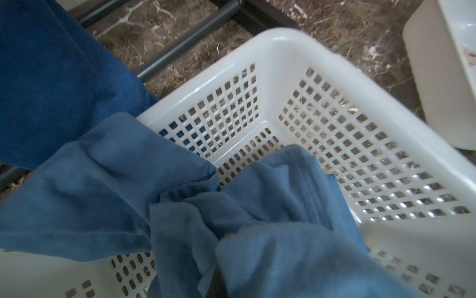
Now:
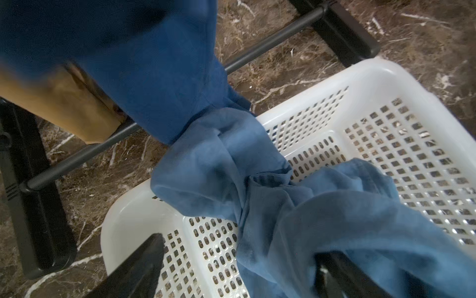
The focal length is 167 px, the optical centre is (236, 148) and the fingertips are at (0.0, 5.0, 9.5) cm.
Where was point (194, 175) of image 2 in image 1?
[46, 209]
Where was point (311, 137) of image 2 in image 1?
[244, 132]
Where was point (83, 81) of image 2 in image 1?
out of view
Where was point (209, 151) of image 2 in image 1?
[68, 171]
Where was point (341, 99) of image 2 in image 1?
[255, 82]
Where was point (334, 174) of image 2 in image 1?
[259, 168]
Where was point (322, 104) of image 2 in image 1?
[231, 90]
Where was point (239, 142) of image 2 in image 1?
[116, 152]
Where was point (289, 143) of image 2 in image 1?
[216, 143]
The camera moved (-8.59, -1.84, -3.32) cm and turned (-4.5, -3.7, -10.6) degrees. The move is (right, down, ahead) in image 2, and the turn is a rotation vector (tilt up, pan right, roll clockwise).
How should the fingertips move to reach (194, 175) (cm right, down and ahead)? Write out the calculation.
In image 1: (46, 209)
Lens distortion: small
Corrected for the turn = (46, 209) rotated by (4.5, 3.7, 10.6) degrees = (66, 159)
Shift in x = 66 - 194 = -128 px
Pixels from centre = 66 - 236 = -170 px
Depth = (focal length × move right - pixels from centre × move ahead) / shift = (167 × (-8.59) - (-170) × (-3.32)) / (-128) = (-1434.53 - 564.4) / (-128) = -1998.93 / (-128) = 15.6 cm
Right of the camera = (x - centre x) × depth / focal length = (194 - 236) × 15.6 / 167 = -3.9 cm
Down from the camera = (y - centre y) × depth / focal length = (175 - 148) × 15.6 / 167 = 2.5 cm
Offset = (right, down, depth) - fingertips = (-3.9, 2.5, 15.6) - (0.0, 5.0, 9.5) = (-3.9, -2.5, 6.1) cm
Between the fingers? no
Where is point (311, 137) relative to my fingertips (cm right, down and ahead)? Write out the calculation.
In image 1: (244, 132)
Lens distortion: small
Corrected for the turn = (244, 132) rotated by (4.5, 3.7, 10.6) degrees = (259, 121)
Shift in x = 259 - 311 = -52 px
Pixels from centre = 259 - 236 = 23 px
Depth = (focal length × move right - pixels from centre × move ahead) / shift = (167 × (-8.59) - 23 × (-3.32)) / (-52) = (-1434.53 - (-76.36)) / (-52) = -1358.17 / (-52) = 26.1 cm
Right of the camera = (x - centre x) × depth / focal length = (311 - 236) × 26.1 / 167 = 11.7 cm
Down from the camera = (y - centre y) × depth / focal length = (137 - 148) × 26.1 / 167 = -1.7 cm
Offset = (right, down, depth) - fingertips = (11.7, -1.7, 26.1) - (0.0, 5.0, 9.5) = (11.7, -6.7, 16.6) cm
Between the fingers? no
